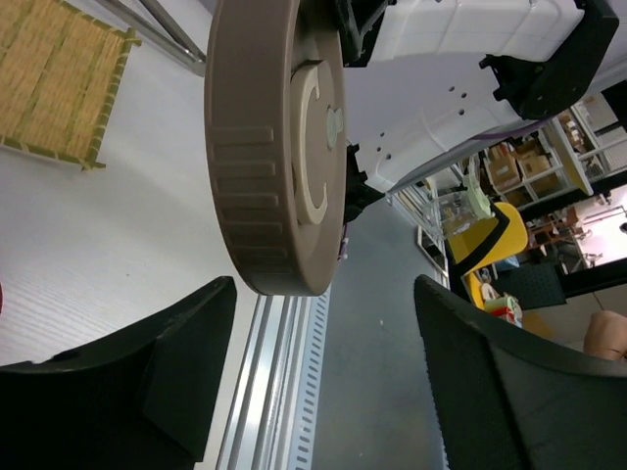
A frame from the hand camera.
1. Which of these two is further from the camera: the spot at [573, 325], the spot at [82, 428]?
When the spot at [573, 325] and the spot at [82, 428] are compared by camera distance, the farther is the spot at [573, 325].
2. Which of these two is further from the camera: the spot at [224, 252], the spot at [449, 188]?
When the spot at [224, 252] and the spot at [449, 188] are compared by camera distance, the farther is the spot at [449, 188].
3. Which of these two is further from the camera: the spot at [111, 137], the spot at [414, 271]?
When the spot at [111, 137] and the spot at [414, 271] are compared by camera distance, the farther is the spot at [414, 271].
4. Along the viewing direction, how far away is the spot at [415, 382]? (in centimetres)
Seen from the camera, the spot at [415, 382] lies at a depth of 71.7 centimetres.
